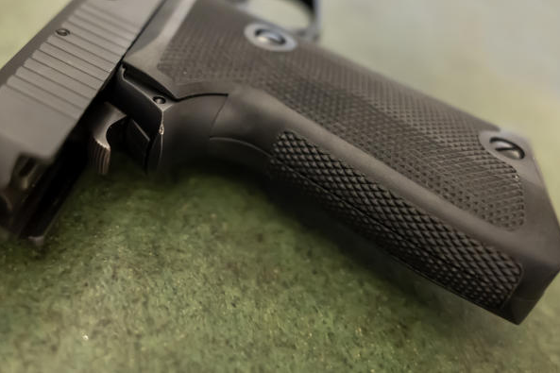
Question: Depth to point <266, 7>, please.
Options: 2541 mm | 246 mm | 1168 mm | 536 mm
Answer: 246 mm

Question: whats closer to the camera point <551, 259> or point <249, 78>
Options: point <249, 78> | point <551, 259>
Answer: point <551, 259>

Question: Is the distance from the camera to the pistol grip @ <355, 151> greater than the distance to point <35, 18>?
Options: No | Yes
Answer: No

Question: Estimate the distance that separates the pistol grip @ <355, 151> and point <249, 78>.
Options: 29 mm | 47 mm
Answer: 29 mm

